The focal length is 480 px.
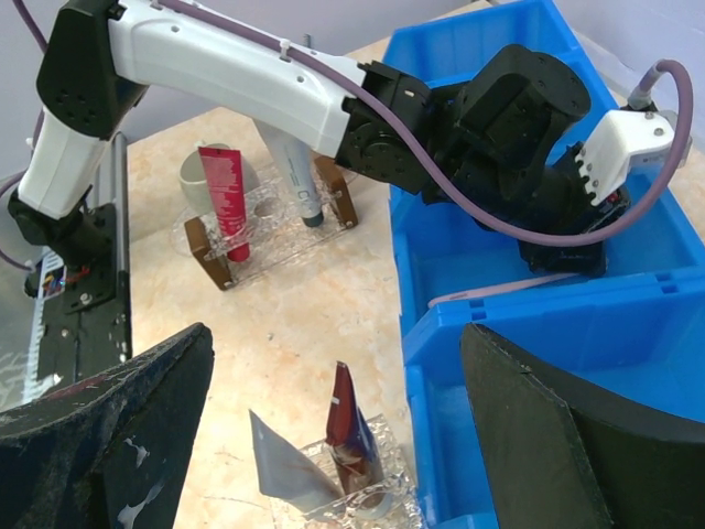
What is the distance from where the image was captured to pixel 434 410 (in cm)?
42.9

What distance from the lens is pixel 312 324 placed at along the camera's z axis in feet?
1.722

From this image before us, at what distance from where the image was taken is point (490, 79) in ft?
1.019

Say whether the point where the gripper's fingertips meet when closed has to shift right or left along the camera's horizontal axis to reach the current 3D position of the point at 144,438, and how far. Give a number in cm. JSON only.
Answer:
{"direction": "left", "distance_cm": 3.9}

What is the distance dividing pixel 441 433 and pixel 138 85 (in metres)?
0.392

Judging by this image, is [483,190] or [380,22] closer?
[483,190]

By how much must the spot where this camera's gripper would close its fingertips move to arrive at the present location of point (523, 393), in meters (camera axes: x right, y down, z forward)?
(0.040, 0.005, -0.050)

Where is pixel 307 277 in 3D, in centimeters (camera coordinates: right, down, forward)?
(-5.3, 1.5, 56.7)

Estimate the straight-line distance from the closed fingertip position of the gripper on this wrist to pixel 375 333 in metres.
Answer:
0.356

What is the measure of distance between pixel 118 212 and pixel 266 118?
1.530 ft

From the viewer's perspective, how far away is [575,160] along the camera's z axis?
0.381 m

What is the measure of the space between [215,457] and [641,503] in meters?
0.458

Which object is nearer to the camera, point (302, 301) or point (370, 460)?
point (370, 460)

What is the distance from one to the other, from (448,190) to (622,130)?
5.01 inches

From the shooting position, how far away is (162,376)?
4.21 inches

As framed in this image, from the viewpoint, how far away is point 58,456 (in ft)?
0.224

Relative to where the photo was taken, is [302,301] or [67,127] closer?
[67,127]

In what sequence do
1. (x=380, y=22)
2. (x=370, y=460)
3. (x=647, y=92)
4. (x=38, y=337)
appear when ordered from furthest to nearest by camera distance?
(x=380, y=22) > (x=38, y=337) > (x=647, y=92) > (x=370, y=460)

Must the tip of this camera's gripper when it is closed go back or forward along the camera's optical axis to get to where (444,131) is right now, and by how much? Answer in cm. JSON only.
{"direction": "forward", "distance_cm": 19.4}

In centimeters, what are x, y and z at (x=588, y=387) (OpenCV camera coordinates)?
(4.6, 2.4, 9.3)

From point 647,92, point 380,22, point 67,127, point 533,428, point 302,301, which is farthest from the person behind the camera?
point 380,22

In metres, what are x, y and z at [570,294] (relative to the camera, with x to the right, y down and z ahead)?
(0.161, 0.022, 0.350)

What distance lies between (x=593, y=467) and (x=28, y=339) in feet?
2.302

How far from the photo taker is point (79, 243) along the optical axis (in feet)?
2.053

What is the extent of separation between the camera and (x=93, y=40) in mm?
332

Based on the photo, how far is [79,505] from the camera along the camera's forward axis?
7.3 centimetres
